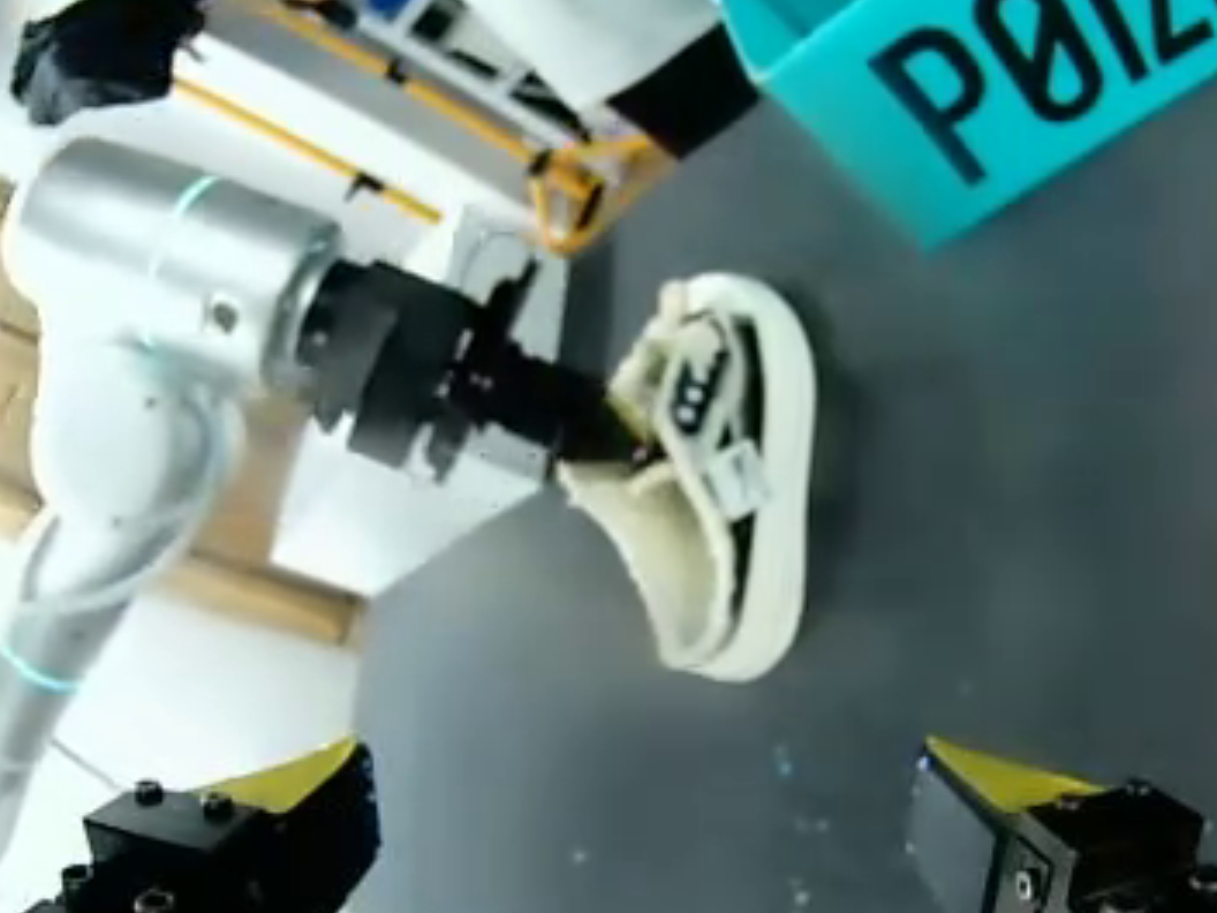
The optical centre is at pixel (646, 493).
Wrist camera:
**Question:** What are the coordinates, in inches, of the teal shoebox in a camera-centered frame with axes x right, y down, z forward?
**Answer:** (5.8, -8.8, 10.5)

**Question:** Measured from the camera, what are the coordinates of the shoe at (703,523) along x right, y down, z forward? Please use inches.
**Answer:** (1.2, 0.5, 14.3)

